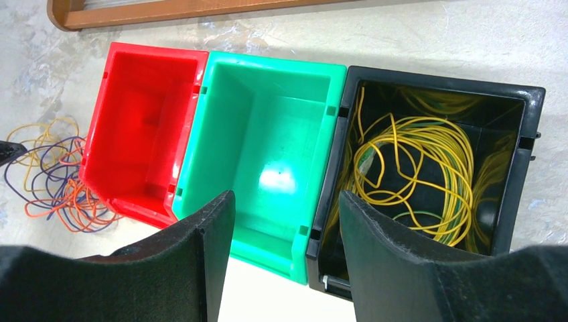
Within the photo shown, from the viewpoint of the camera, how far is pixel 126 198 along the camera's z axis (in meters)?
0.323

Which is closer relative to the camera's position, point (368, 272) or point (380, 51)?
point (368, 272)

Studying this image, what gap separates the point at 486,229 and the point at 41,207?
54.0 centimetres

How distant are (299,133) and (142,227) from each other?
0.227 metres

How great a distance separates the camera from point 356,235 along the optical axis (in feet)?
0.359

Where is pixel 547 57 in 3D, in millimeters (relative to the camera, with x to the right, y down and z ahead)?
(214, -90, 239)

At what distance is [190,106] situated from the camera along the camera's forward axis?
0.827 feet

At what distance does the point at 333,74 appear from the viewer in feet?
0.699

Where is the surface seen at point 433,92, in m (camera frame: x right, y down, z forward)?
(0.098, -0.050, 0.196)

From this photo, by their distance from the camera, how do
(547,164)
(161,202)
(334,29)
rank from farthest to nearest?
(161,202) > (334,29) > (547,164)

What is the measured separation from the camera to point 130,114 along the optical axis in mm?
318

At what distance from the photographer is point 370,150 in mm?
251

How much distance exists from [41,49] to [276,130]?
0.420m

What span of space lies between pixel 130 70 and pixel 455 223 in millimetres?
342

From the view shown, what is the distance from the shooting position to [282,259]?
0.252 m

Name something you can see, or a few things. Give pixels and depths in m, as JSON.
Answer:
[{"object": "black bin", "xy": [529, 134], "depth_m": 0.172}, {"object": "green bin", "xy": [267, 134], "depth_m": 0.309}]

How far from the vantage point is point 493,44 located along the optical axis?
251 millimetres

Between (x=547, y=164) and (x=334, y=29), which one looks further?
(x=334, y=29)
